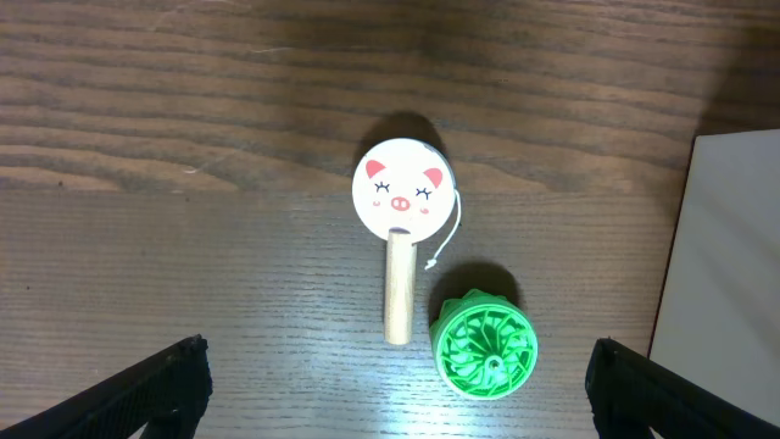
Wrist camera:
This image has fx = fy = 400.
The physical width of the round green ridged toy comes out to 5.0 cm.
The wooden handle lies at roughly 19.1 cm from the camera.
